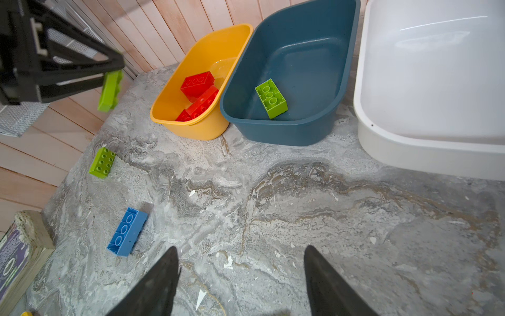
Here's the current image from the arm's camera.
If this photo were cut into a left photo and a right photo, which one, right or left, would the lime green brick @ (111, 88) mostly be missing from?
right
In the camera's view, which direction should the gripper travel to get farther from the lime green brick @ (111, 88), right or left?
right
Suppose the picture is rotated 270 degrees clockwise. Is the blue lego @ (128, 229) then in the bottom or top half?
bottom
